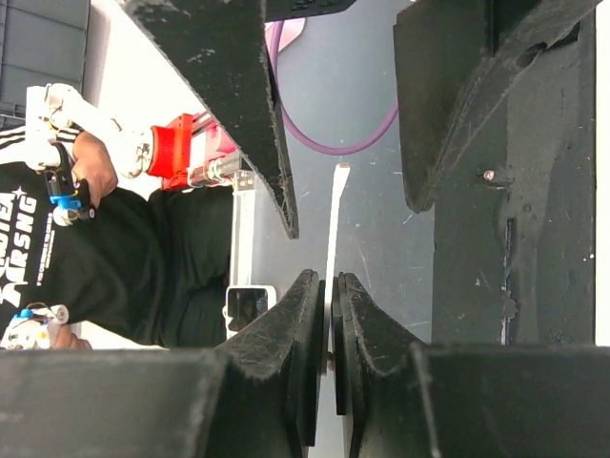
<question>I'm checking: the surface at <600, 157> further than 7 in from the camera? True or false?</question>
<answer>True.</answer>
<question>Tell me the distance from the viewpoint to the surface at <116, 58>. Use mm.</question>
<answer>1967 mm.</answer>
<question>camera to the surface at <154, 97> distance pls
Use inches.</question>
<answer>55.8 in.</answer>
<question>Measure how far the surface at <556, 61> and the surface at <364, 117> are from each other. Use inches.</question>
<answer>8.3 in.</answer>
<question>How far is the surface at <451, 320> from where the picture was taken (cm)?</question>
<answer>34.7 cm.</answer>
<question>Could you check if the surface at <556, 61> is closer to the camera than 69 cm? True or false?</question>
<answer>True.</answer>
